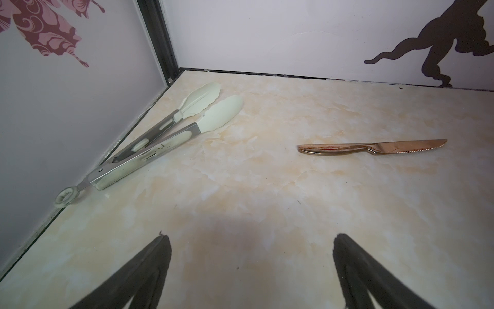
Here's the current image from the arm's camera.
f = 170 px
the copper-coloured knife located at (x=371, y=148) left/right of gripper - Right.
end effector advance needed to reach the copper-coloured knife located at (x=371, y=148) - 0.152 metres.
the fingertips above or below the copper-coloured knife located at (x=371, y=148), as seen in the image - Below.
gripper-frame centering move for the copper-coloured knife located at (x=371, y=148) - 0.173 metres to the right / 0.022 metres down.
